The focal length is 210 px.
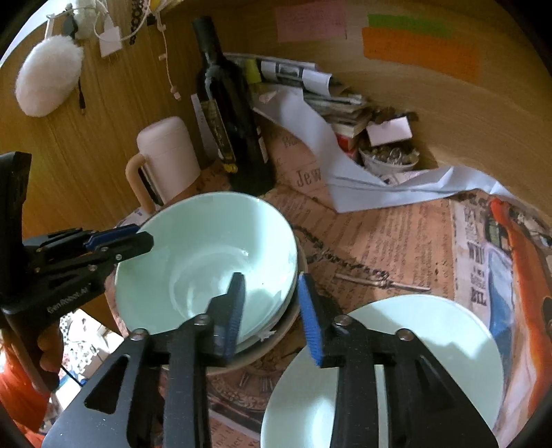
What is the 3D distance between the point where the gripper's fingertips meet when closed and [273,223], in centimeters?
5.6

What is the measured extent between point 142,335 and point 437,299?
0.191 m

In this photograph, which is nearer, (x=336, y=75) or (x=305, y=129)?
(x=305, y=129)

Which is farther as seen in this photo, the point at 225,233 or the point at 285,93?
the point at 285,93

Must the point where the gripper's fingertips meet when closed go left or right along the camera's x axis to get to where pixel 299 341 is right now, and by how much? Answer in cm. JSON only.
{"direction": "right", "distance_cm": 2.4}

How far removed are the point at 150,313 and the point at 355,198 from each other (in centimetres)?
27.7

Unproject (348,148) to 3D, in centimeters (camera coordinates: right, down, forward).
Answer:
(12.2, -12.6, 30.1)

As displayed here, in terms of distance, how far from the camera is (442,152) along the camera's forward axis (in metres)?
0.274

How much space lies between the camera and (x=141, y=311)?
0.137 metres

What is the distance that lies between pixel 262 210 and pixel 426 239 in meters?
0.205

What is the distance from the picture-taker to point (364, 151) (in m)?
0.302

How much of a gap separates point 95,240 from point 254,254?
0.144 metres

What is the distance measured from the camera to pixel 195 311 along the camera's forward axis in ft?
0.537

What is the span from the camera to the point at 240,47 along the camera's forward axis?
0.339m

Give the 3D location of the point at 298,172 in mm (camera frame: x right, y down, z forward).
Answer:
(40, -80, 294)

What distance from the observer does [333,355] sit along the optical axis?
0.204 ft

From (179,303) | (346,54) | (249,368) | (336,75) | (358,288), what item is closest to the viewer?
(249,368)

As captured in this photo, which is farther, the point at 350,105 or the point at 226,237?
the point at 350,105

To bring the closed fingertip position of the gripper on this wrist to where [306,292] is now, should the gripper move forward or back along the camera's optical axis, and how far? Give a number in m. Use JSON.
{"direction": "back", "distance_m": 0.029}

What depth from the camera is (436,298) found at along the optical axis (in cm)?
12.4

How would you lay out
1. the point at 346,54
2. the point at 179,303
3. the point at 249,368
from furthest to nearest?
the point at 346,54, the point at 179,303, the point at 249,368

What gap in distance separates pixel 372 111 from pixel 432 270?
0.858ft

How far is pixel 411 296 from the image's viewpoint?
0.133m

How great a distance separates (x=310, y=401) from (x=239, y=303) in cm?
9.5

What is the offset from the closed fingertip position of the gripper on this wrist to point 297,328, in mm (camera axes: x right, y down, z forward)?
(22, 48, 38)

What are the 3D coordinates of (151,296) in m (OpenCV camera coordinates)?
(-0.101, 0.057, 0.155)

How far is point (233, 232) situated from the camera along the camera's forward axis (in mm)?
193
